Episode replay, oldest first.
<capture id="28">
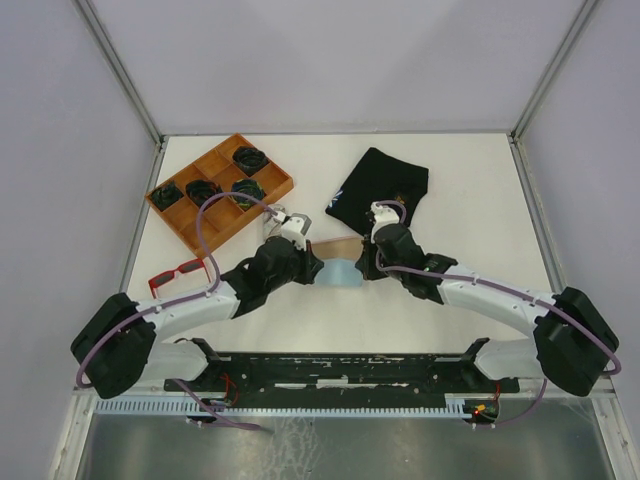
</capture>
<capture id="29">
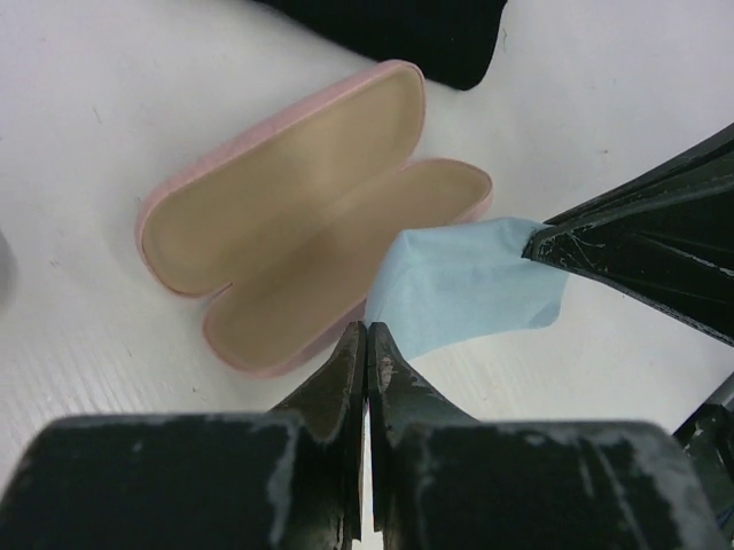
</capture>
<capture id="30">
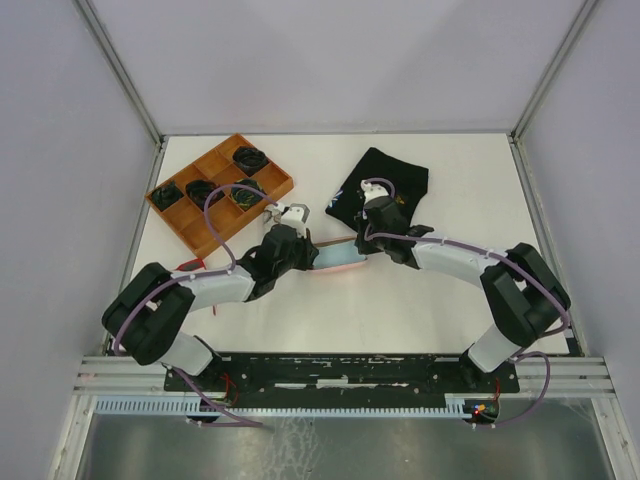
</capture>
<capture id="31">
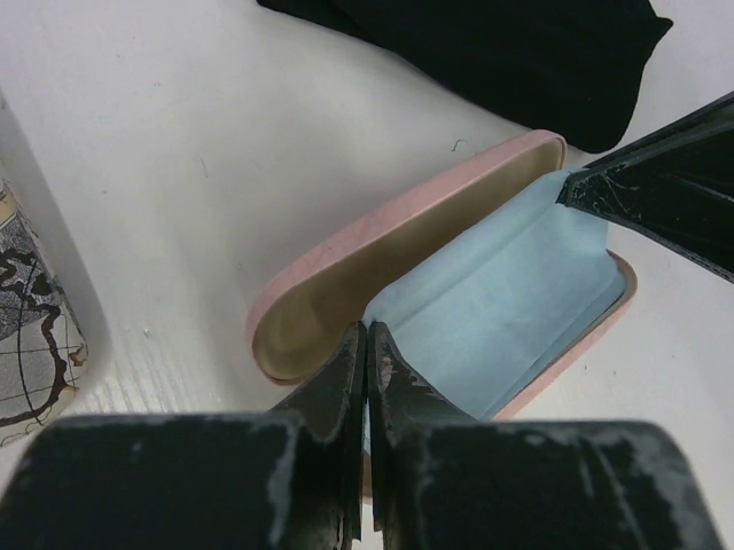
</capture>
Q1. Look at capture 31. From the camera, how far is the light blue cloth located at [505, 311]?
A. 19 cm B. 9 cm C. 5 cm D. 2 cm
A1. A

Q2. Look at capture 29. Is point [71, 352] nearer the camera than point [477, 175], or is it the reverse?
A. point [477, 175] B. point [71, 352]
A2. B

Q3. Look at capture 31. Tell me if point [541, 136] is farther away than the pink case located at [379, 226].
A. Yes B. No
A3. A

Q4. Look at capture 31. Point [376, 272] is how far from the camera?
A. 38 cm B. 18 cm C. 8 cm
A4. B

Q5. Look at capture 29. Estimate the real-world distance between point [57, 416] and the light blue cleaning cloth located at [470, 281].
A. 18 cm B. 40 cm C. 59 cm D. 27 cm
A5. A

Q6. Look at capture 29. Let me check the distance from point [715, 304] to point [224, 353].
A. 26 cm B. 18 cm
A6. B

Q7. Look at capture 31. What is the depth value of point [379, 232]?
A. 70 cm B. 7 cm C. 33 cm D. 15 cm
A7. D

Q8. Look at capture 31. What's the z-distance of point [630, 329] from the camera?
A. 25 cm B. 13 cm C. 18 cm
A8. A

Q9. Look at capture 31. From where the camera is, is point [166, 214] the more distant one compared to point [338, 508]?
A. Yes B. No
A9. A

